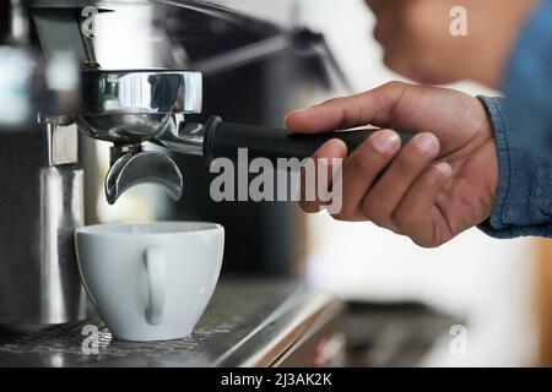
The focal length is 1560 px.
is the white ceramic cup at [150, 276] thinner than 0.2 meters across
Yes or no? Yes
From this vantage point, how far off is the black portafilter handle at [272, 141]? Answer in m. The depth is 0.887 meters.
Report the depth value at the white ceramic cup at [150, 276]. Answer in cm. I'd say 89.2 centimeters.
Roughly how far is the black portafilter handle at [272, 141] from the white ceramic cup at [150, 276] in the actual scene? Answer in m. I'd say 0.105 meters.
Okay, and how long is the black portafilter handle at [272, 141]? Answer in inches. It comes to about 4.6 inches.
